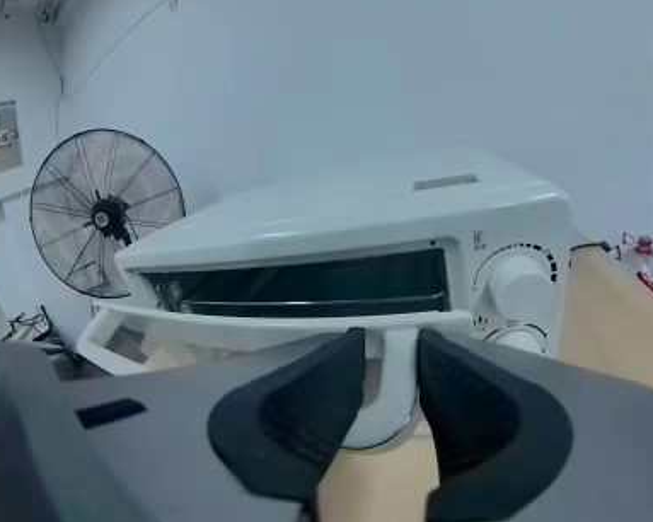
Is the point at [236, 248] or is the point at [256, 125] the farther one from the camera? the point at [256, 125]
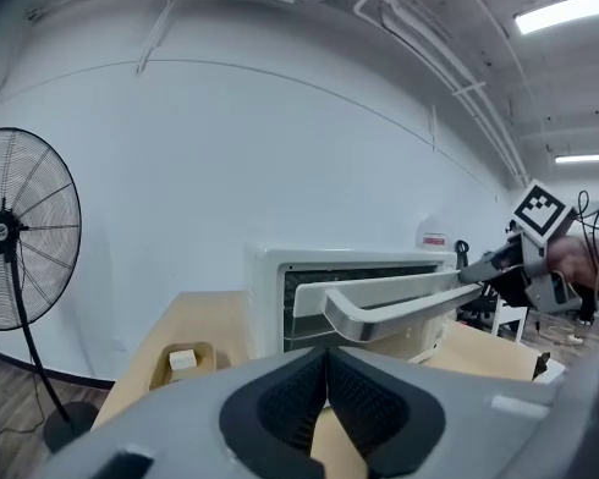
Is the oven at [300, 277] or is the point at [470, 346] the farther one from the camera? the point at [470, 346]
